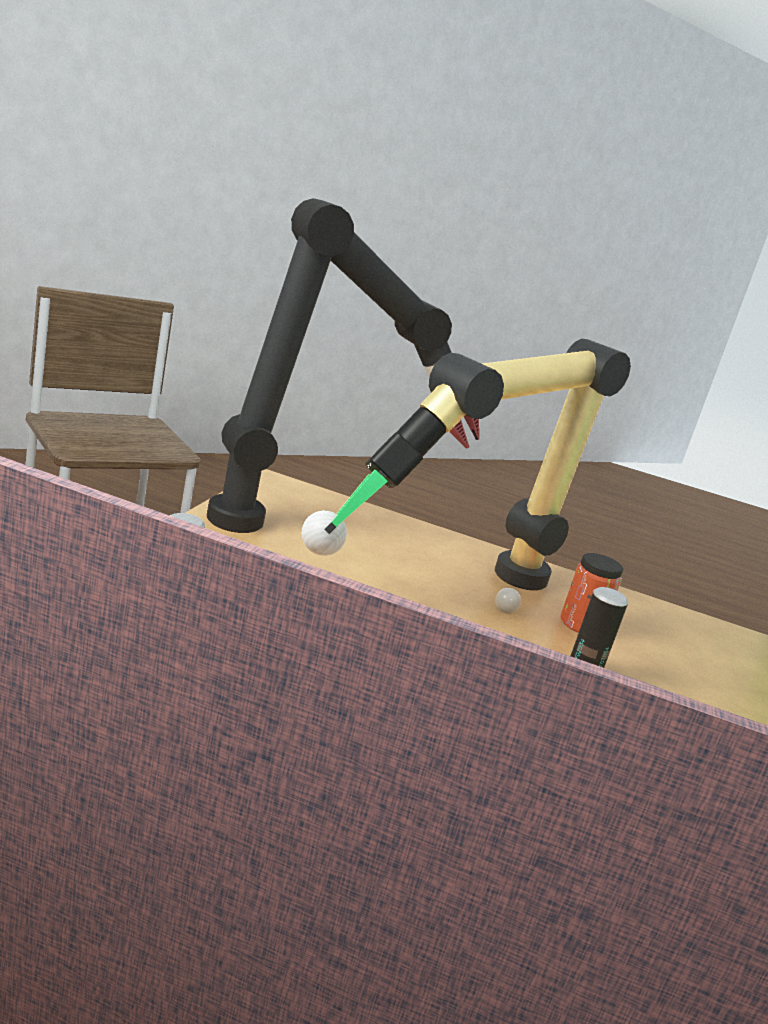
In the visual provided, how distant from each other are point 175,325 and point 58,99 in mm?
962

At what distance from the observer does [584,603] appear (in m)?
1.421

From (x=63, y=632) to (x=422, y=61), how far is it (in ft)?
11.793

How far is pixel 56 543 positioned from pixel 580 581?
0.825 m

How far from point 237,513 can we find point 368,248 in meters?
0.499

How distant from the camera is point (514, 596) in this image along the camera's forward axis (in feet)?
4.688

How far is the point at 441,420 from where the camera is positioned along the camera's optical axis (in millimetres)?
1262

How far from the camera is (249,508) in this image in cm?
151.2

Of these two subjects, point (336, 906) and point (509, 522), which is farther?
point (509, 522)

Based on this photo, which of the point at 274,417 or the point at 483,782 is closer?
the point at 483,782

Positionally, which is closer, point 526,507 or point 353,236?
point 353,236

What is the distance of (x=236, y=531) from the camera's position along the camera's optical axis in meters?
1.494

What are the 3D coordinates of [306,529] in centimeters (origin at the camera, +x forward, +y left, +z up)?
(124.8, 11.2, -2.5)

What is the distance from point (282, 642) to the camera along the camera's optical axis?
94.9 centimetres

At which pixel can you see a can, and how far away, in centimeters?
[600, 626], 126.9 centimeters

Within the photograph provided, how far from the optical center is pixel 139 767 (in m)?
1.061

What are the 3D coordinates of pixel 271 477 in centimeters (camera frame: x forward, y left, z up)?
(179.4, 23.4, 7.2)

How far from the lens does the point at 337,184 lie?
12.738 feet

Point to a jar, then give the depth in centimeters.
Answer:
(585, 583), 141.5 centimeters
